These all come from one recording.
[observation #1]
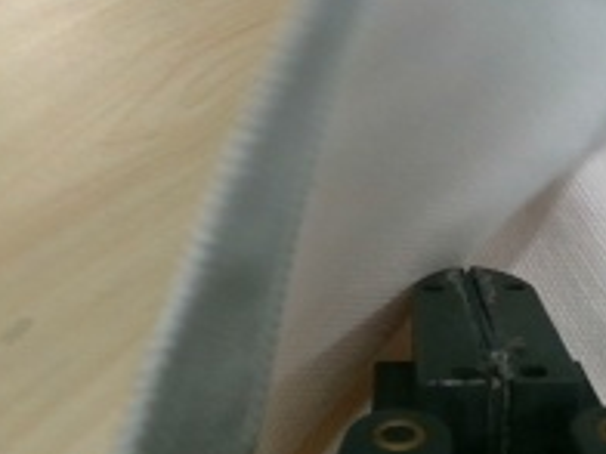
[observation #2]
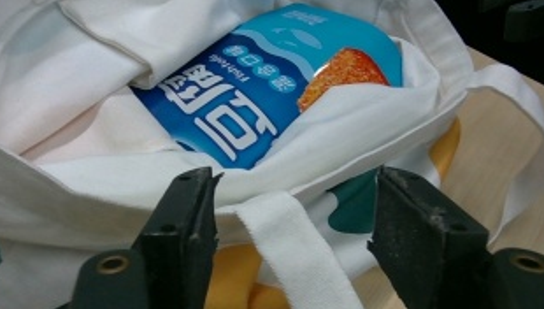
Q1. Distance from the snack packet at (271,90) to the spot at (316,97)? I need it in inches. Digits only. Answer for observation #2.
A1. 1.2

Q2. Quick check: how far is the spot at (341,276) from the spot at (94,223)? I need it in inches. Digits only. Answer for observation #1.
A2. 4.4

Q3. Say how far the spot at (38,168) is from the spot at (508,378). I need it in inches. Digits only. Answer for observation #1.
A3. 7.1

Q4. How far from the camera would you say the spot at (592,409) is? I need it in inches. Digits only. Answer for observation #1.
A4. 2.7

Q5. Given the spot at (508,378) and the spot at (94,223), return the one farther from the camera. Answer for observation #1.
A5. spot at (94,223)

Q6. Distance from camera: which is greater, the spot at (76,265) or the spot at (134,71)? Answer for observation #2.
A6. spot at (134,71)

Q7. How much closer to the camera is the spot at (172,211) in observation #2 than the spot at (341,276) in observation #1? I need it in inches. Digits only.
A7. 1.4

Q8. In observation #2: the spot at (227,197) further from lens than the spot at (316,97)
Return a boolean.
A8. False

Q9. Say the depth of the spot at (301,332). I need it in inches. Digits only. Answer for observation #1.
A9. 4.7

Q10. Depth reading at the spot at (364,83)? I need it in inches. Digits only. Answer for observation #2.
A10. 10.2

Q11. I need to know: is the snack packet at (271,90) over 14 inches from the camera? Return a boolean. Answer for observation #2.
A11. False

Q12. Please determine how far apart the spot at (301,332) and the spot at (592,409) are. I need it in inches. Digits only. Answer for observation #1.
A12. 2.3

